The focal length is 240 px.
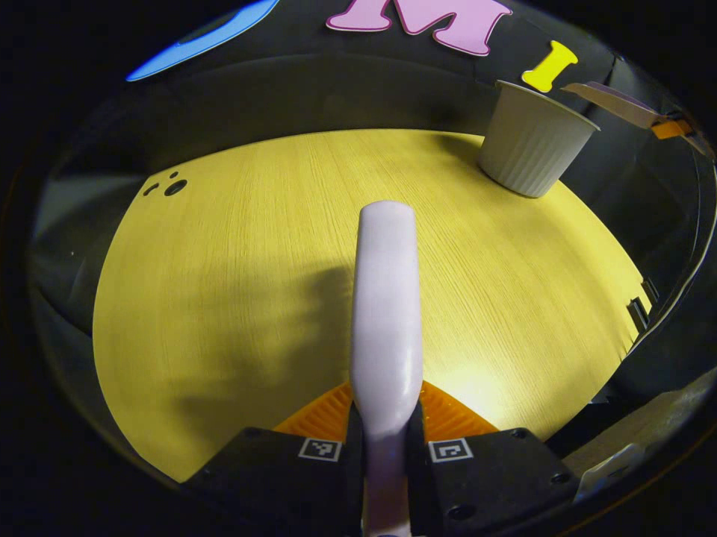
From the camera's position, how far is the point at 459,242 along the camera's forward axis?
0.951ft

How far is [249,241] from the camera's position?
0.917 feet

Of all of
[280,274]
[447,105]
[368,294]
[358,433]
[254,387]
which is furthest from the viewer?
[447,105]

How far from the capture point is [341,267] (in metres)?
0.26

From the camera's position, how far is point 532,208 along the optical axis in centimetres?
35.1

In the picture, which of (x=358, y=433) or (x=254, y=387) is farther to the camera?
(x=254, y=387)

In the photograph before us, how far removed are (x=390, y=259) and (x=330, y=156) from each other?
35.3cm

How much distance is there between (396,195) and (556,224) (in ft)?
1.05

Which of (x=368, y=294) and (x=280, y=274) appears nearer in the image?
(x=368, y=294)

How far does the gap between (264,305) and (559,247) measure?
0.45 meters

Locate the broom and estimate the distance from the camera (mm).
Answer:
[387,314], 119 mm

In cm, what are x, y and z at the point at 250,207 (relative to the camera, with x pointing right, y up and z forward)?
(-15.9, 10.0, 31.4)

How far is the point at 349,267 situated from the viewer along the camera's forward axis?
0.26 metres

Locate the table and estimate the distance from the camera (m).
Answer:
(219, 298), 0.234 m

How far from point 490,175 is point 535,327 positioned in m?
0.34

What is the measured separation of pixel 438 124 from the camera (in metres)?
0.47

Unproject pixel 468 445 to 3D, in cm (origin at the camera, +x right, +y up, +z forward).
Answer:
(4.0, -7.8, 6.0)

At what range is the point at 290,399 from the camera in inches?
7.14

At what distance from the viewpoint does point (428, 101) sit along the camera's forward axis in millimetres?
390
